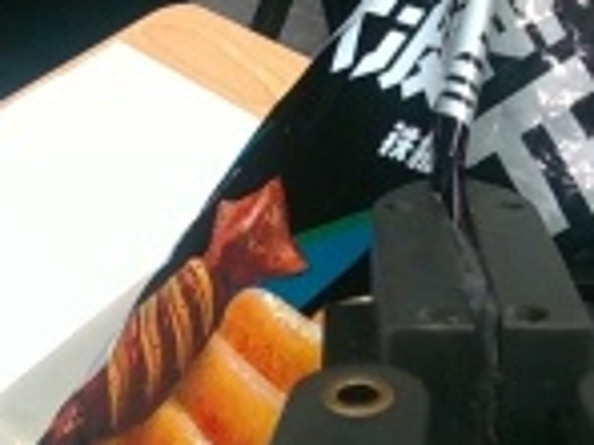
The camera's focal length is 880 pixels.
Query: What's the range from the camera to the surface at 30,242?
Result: 0.405 m
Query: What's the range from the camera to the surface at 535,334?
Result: 0.075 m
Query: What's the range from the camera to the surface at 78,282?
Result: 0.379 m
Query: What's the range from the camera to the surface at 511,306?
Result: 0.078 m
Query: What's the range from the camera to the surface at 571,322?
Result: 0.075 m
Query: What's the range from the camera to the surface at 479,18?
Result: 0.116 m
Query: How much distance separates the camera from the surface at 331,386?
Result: 0.071 m
